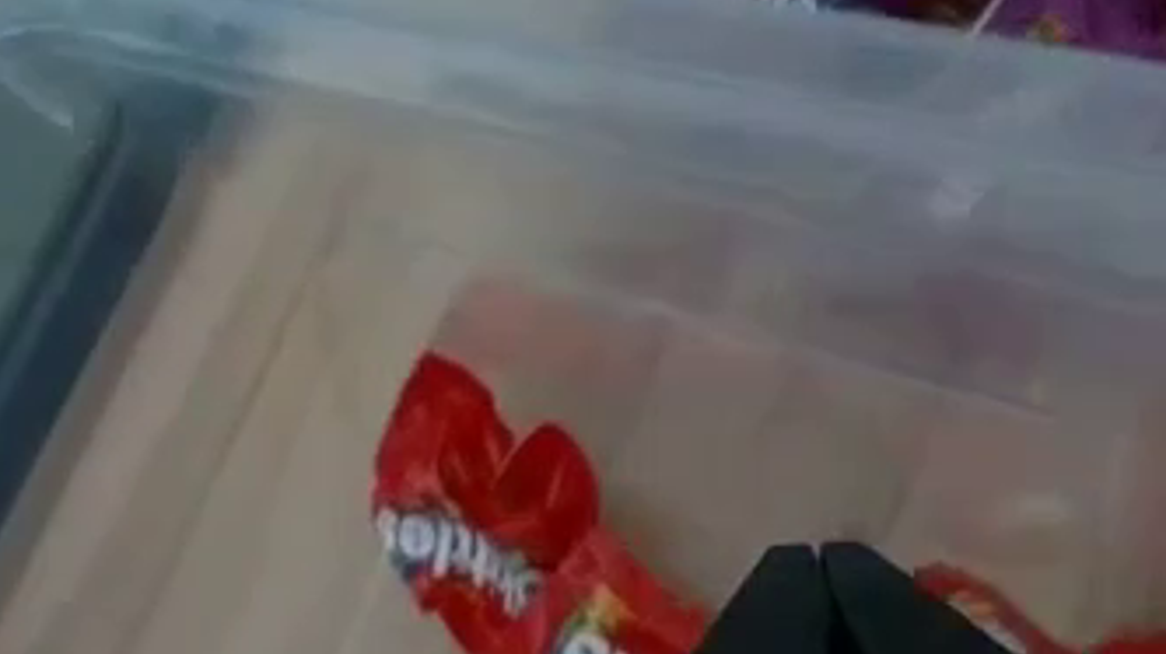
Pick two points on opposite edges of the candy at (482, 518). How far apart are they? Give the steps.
True size ≈ 5.1 cm
Edges: (380, 442), (548, 568)
Apparent size = √((548 - 380)² + (568 - 442)²) = 210 px
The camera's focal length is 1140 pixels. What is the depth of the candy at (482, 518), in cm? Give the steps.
Depth = focal length × true size / apparent size = 1140 × 5.1 / 210 = 27.7 cm
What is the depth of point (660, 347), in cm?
28.9
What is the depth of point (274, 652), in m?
0.296
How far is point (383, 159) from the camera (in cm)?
33.5
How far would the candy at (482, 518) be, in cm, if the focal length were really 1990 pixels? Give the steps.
Depth = focal length × true size / apparent size = 1990 × 5.1 / 210 = 48.3 cm
